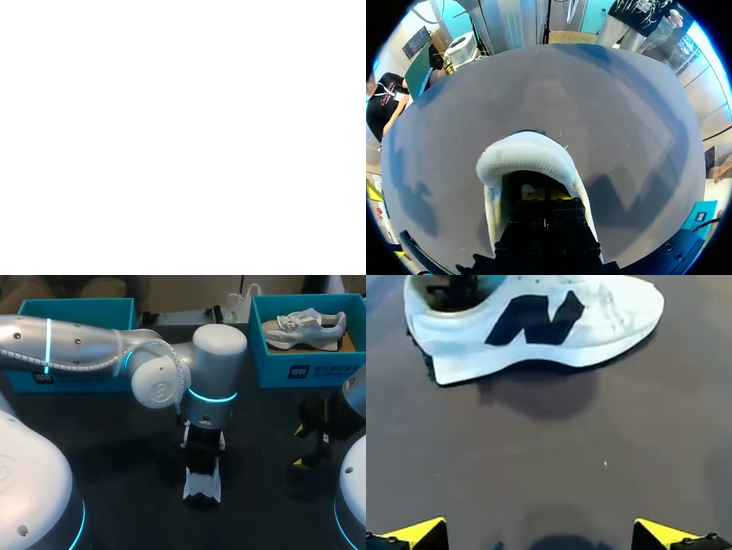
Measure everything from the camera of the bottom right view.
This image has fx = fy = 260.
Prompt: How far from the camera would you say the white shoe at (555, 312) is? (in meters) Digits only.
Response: 0.231

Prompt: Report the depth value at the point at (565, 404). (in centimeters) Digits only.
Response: 26.7

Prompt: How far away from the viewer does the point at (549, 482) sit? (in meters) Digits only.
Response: 0.233

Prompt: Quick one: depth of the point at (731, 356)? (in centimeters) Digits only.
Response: 29.3

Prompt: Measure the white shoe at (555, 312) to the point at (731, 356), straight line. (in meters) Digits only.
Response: 0.258

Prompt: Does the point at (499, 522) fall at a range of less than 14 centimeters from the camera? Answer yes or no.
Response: no

